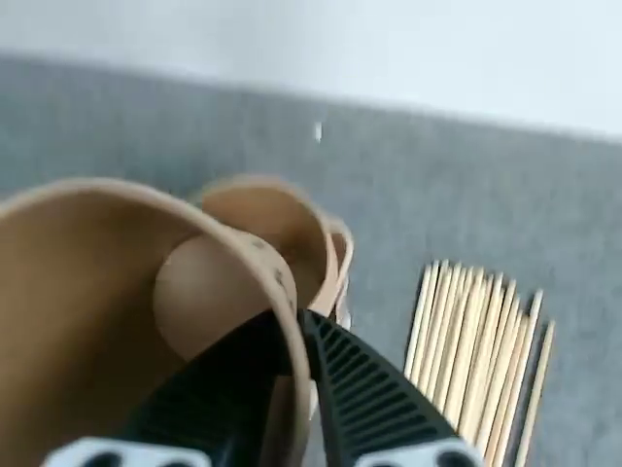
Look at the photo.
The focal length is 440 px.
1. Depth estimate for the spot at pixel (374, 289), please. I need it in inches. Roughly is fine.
Maybe 15 inches.
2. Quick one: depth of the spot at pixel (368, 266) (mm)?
The camera is 378 millimetres from the spot at pixel (368, 266).
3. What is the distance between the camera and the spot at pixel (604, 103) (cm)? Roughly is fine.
The depth is 39 centimetres.
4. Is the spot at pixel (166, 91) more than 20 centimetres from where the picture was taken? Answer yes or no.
yes
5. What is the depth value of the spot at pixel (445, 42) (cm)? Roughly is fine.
It's about 37 centimetres away.
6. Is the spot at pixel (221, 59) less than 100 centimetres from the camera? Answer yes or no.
yes
